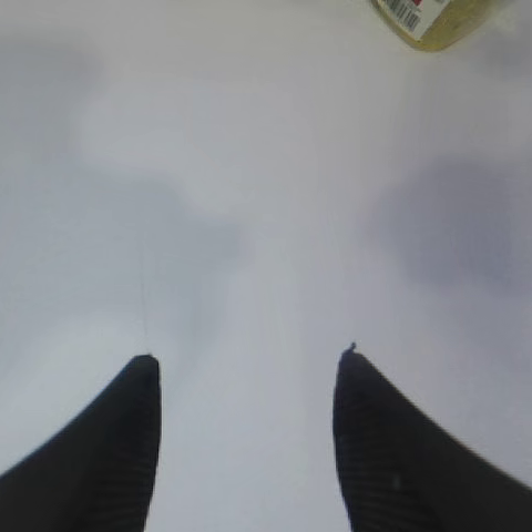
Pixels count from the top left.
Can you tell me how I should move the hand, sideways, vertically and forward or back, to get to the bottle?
Should be 8.9 centimeters to the right, 7.8 centimeters up and 18.4 centimeters forward.
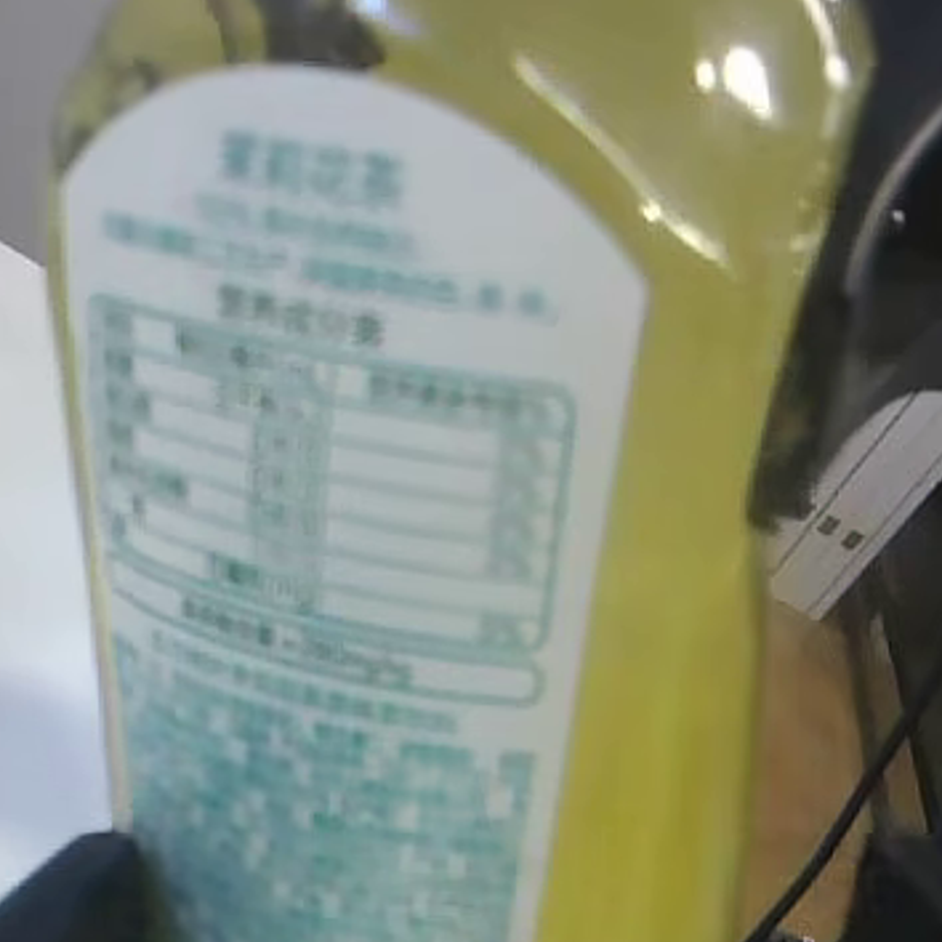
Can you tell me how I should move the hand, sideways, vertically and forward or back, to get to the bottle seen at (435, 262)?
Should be 0.5 centimeters to the left, 6.2 centimeters up and 1.8 centimeters back.
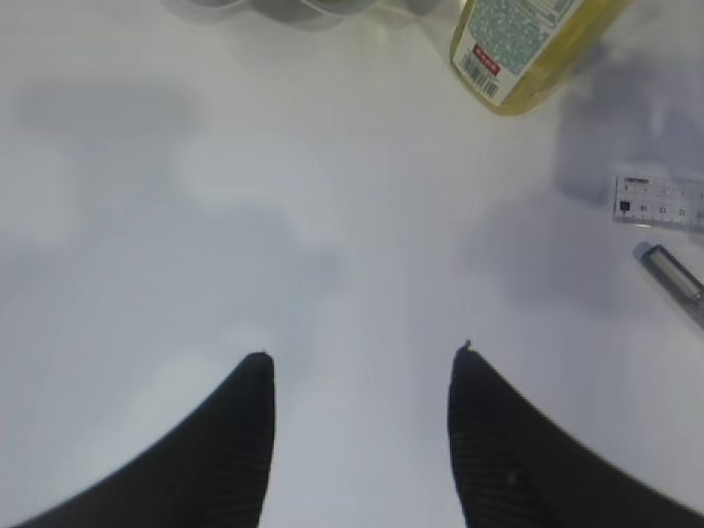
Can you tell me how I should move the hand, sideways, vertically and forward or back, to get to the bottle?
Should be 7.1 centimeters to the right, 6.8 centimeters up and 16.4 centimeters forward.
